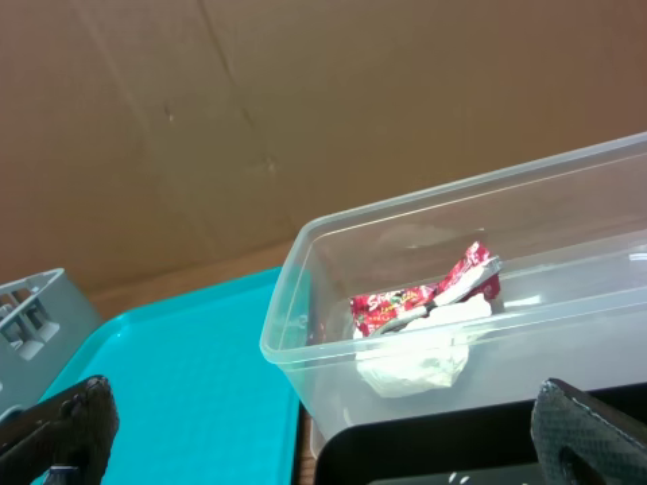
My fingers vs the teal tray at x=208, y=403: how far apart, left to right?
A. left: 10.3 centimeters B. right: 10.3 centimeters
A
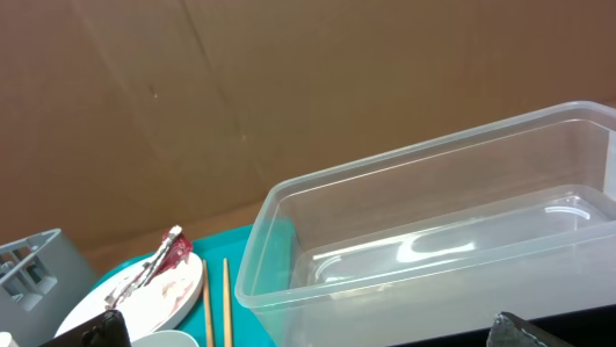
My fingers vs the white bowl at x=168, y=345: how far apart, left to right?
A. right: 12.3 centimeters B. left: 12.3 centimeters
B
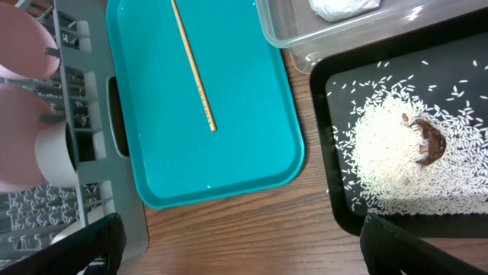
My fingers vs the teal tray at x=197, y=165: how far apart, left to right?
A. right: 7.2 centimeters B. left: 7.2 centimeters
B
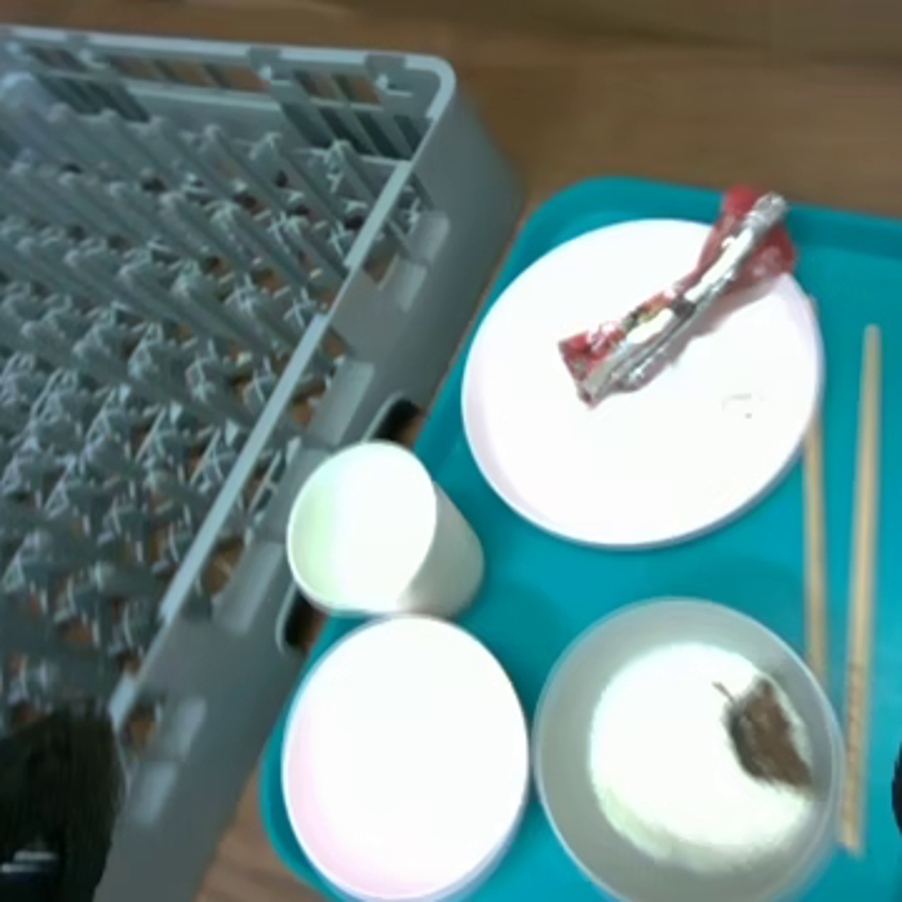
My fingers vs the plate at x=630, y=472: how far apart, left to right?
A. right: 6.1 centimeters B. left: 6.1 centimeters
A
